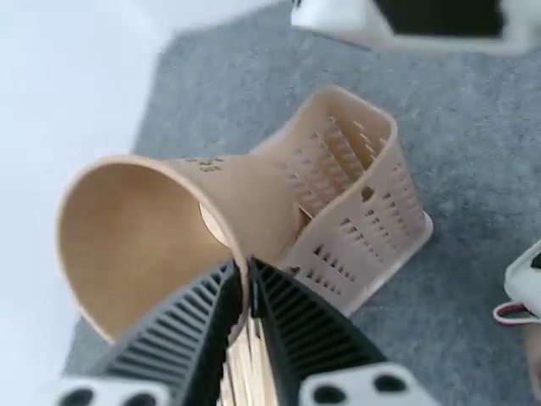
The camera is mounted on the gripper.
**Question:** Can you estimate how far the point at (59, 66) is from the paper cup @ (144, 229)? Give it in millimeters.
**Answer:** Roughly 450 mm.

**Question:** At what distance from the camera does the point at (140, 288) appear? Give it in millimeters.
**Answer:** Roughly 172 mm.

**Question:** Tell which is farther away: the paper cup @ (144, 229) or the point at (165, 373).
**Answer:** The paper cup @ (144, 229).

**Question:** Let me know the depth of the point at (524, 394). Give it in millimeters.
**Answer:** Roughly 276 mm.

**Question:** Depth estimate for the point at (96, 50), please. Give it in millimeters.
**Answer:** Roughly 532 mm.

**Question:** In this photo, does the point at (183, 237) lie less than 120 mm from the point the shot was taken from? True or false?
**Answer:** False.

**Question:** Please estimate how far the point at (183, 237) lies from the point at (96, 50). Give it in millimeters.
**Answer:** Roughly 455 mm.

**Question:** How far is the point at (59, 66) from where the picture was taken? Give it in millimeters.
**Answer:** Roughly 516 mm.

